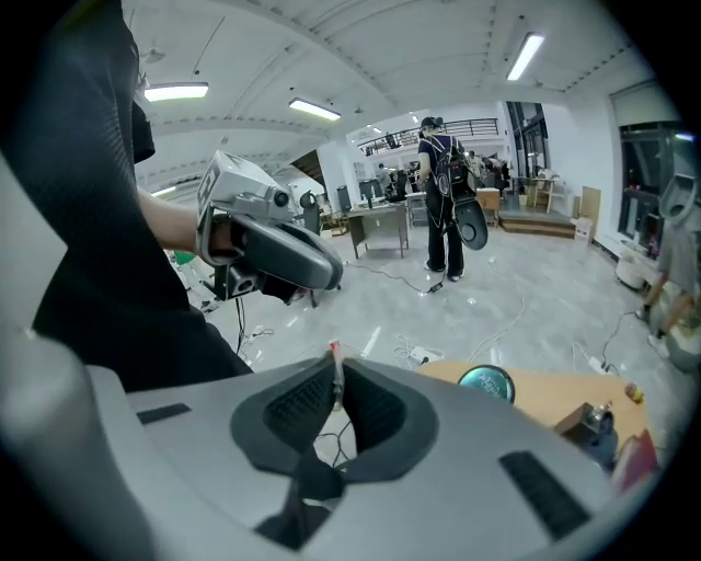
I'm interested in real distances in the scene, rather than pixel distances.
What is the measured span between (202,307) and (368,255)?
3020mm

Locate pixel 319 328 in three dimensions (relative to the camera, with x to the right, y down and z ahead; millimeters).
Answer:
(-233, 436, 1474)

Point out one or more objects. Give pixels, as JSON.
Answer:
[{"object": "thin white tea bag", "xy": [335, 354]}]

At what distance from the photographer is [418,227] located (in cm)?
360.1

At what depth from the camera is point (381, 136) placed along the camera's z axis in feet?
11.54

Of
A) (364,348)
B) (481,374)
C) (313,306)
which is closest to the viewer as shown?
(481,374)

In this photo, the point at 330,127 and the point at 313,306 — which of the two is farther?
the point at 330,127

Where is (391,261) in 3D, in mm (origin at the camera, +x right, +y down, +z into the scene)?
(690, -284, 2377)

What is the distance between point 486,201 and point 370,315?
3.44 meters

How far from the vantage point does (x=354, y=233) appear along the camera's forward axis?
2646 mm

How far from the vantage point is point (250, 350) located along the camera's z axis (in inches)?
53.70

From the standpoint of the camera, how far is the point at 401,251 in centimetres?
237.7

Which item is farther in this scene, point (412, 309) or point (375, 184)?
point (375, 184)

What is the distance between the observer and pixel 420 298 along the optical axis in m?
1.51

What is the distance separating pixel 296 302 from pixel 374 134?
184.64 inches

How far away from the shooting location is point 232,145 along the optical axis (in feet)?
8.18

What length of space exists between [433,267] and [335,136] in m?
4.09

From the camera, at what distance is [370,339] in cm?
123.8
